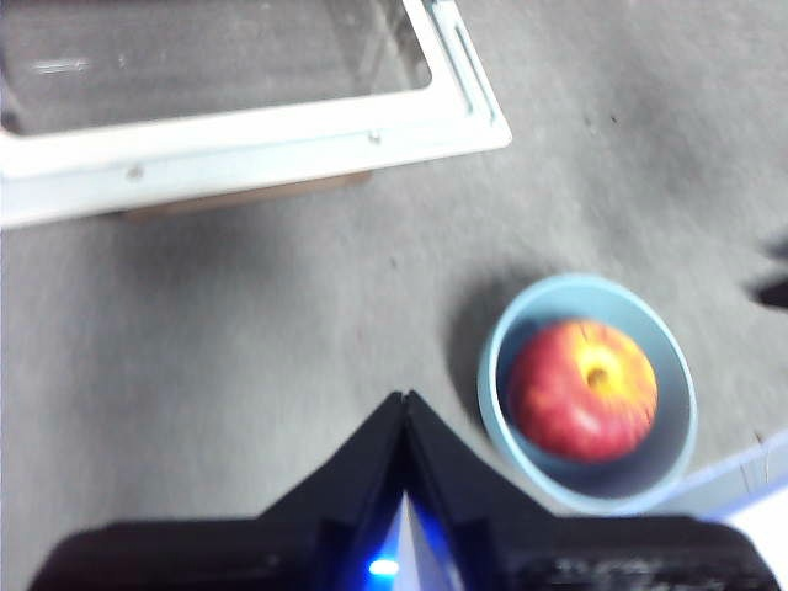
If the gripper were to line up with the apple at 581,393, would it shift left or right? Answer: right
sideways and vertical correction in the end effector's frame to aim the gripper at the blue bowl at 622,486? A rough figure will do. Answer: 0.11 m to the right, 0.12 m down
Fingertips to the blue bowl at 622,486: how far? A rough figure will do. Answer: 0.21 m
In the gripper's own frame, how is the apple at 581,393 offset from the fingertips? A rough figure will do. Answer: 0.09 m to the right, 0.07 m down, 0.13 m forward
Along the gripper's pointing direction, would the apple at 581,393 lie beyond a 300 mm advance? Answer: no
